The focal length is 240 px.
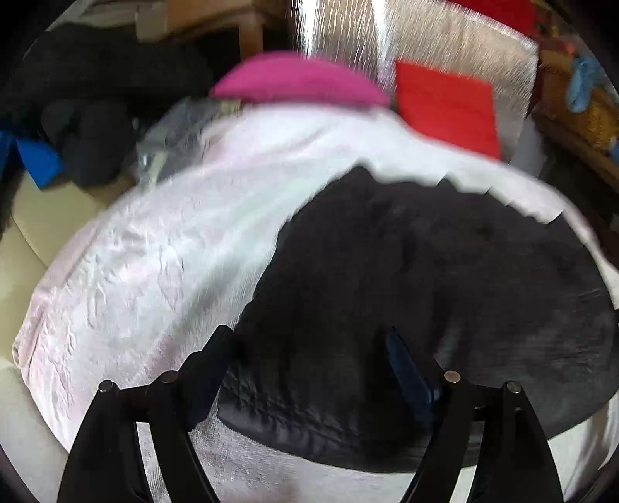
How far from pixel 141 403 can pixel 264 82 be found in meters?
0.534

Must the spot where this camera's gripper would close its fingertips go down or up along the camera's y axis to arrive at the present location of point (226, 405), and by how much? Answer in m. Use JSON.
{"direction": "down", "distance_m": 0.036}

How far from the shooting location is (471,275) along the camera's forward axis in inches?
5.51

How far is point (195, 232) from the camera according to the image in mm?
252

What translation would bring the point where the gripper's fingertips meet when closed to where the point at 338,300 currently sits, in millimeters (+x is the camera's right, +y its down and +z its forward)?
(17, -15, 4)

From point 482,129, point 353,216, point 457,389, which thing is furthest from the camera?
point 482,129

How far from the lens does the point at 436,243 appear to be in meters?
0.167

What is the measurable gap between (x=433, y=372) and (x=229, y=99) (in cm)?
58.2

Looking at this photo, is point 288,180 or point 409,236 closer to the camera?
point 409,236

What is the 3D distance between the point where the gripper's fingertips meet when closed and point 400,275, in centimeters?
6.8

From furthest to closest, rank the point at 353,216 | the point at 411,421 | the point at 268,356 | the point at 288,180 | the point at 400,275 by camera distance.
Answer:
the point at 288,180 → the point at 353,216 → the point at 400,275 → the point at 268,356 → the point at 411,421

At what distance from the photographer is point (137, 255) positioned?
0.772ft

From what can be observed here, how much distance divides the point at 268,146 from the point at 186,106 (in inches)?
8.50

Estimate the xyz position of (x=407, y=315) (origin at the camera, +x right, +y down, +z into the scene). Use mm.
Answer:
(56, 29, 125)

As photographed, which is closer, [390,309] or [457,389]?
[457,389]

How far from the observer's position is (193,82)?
372 millimetres

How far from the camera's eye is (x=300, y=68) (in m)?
0.368

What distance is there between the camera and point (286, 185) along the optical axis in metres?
0.325

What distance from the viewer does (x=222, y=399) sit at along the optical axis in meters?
0.101

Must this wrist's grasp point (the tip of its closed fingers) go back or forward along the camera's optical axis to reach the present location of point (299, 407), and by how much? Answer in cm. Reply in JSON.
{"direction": "back", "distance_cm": 3.8}

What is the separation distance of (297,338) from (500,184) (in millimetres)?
518

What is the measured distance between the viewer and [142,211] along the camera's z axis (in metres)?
0.306

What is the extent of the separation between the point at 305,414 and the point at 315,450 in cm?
2.0

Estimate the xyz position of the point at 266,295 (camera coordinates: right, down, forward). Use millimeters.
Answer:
(-26, 18, 140)

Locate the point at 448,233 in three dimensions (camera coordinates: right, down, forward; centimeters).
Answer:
(11.9, -2.7, 17.6)

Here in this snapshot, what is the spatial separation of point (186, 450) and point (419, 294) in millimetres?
140

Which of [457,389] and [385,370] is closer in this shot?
[457,389]
